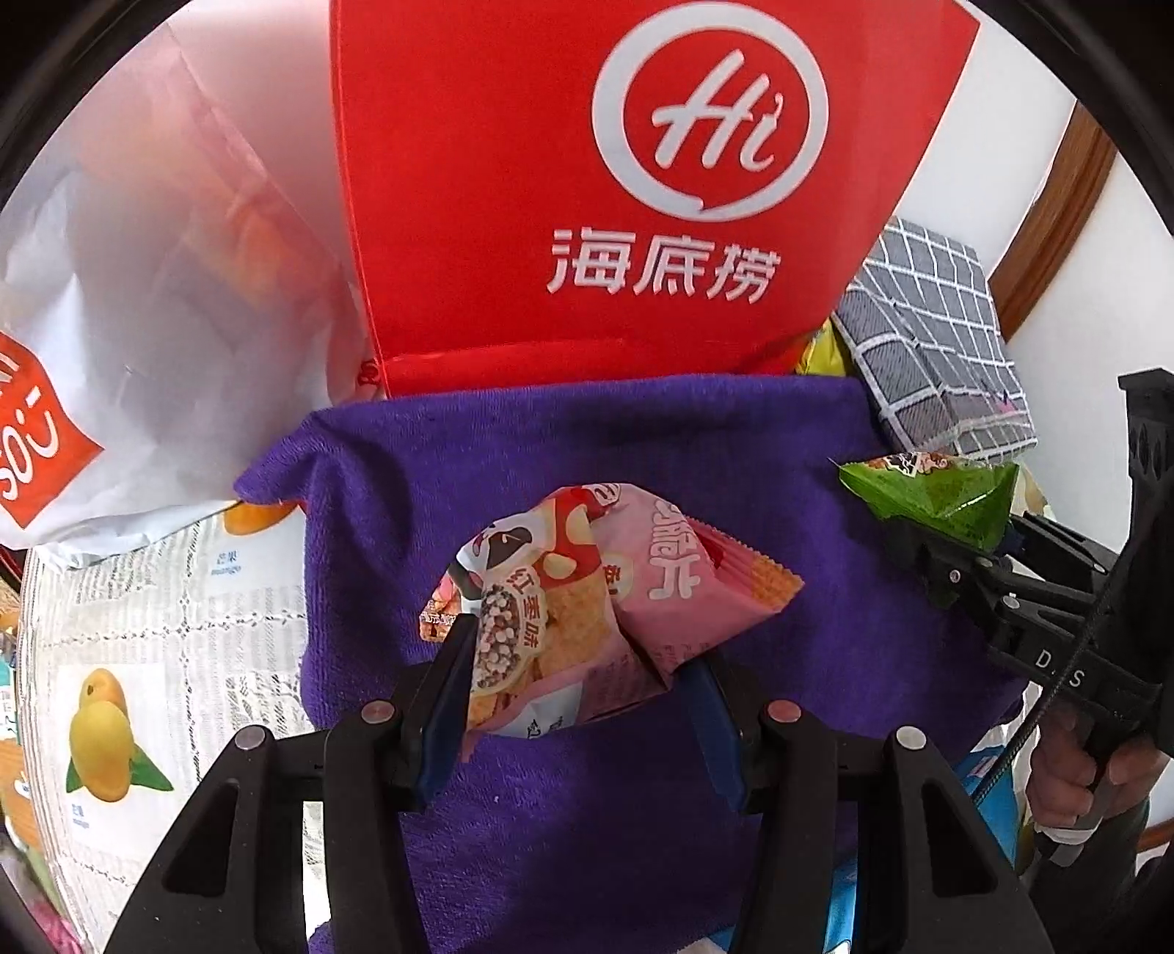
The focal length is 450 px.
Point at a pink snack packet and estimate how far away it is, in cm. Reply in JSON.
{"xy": [593, 591], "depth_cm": 9.5}
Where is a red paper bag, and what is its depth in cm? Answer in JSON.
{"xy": [637, 187], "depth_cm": 11.5}
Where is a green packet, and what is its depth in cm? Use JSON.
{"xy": [963, 498], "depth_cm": 12.6}
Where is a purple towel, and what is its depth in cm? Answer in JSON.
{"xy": [593, 839], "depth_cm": 12.3}
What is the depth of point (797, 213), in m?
0.13
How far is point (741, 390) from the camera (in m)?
0.20
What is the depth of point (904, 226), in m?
0.26
